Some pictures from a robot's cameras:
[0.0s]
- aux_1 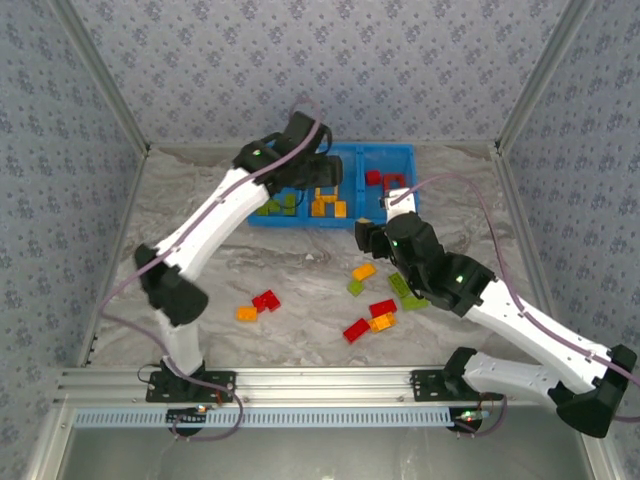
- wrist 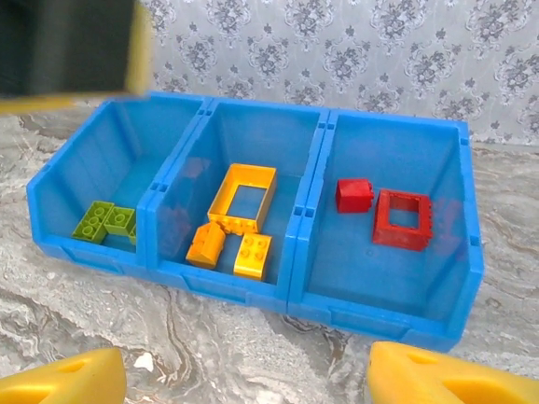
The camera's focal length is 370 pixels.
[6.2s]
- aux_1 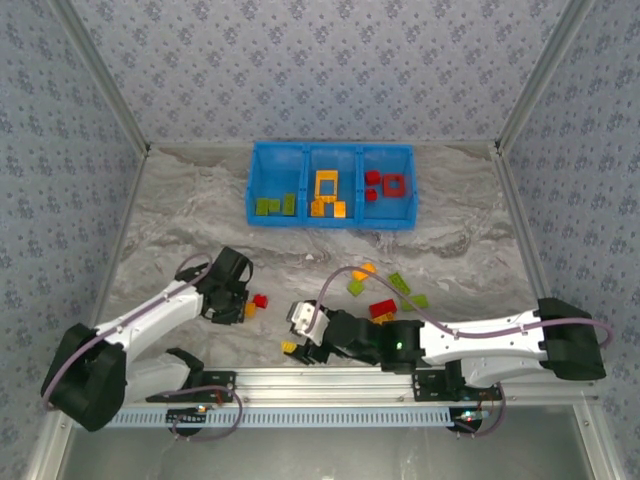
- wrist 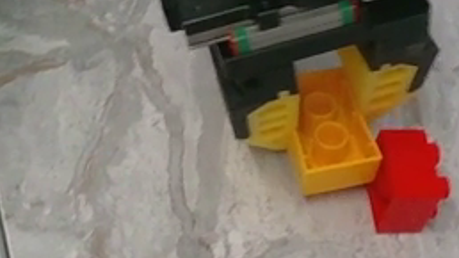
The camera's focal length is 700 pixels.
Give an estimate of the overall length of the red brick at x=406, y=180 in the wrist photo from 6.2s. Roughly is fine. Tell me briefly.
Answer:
Somewhere around 4cm.
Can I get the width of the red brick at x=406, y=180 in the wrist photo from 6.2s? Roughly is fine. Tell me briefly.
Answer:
Close to 3cm.
